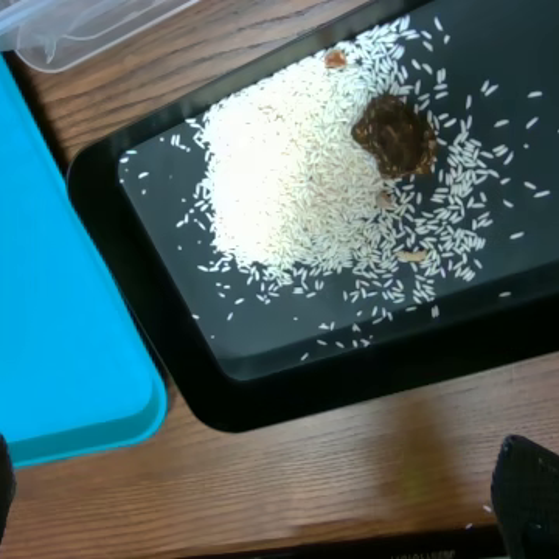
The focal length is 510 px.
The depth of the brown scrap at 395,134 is 23.8 centimeters.
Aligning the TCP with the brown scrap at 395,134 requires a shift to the right.
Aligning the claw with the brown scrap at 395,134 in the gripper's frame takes 6.7 centimeters right and 3.4 centimeters up.
